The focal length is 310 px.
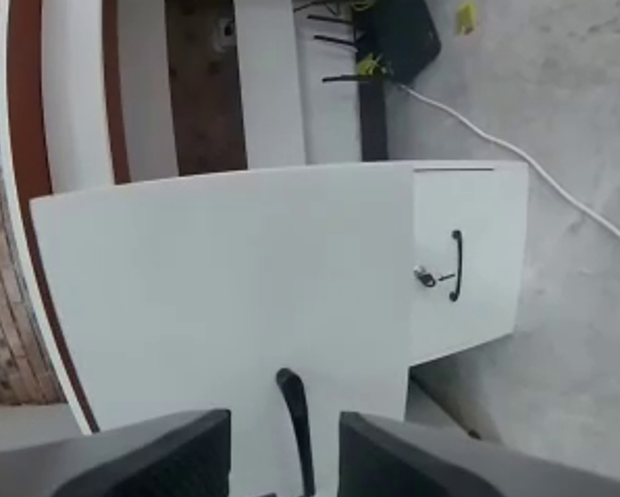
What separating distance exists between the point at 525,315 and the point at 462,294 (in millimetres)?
167

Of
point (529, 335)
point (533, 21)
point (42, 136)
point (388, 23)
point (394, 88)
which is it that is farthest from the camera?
point (394, 88)

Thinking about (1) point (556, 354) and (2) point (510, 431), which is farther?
(2) point (510, 431)

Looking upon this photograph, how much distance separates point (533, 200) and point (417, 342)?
0.326 meters

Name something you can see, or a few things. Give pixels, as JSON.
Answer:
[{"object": "black handle", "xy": [298, 427]}, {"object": "white cable", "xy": [610, 227]}]

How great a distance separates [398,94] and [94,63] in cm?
76.8

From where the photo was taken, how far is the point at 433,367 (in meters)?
0.824

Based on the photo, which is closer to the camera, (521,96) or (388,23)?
(521,96)

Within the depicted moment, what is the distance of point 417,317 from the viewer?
1.581 ft

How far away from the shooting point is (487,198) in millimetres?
484

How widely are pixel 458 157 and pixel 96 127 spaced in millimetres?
685

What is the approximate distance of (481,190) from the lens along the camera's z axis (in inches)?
18.75

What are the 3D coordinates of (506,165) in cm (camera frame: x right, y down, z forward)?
(33.4, -14.3, 48.5)

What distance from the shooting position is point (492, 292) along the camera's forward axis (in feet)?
1.723

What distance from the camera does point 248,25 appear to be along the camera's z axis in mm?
694

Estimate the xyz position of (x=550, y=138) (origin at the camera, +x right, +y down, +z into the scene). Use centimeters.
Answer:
(40.1, -18.6, 44.7)

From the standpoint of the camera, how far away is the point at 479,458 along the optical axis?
2.65 inches

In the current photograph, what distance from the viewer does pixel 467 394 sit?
0.695 m
